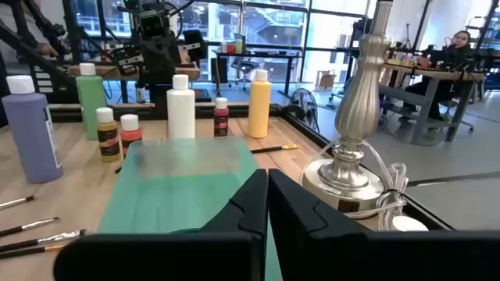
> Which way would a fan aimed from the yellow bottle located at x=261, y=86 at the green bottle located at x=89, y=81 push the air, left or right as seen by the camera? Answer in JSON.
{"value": "left"}
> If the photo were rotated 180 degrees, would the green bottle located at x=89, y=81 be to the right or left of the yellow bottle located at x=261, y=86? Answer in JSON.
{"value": "right"}
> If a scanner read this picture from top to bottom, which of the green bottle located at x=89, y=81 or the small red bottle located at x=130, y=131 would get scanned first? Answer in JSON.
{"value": "the green bottle"}
